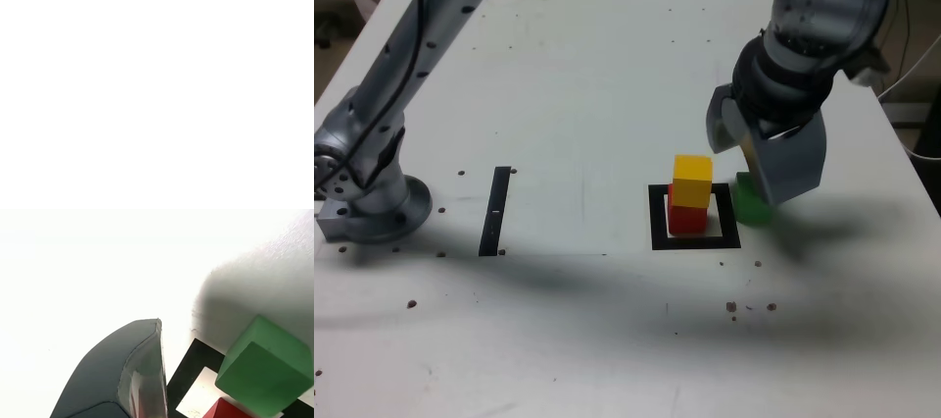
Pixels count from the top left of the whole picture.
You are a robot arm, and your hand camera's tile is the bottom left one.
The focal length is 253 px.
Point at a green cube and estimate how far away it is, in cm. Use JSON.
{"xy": [267, 366], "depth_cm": 13.7}
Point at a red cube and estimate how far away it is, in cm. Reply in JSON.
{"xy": [231, 415], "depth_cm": 20.0}
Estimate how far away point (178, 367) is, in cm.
21.4
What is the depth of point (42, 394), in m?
0.327
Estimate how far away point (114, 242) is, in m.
0.183
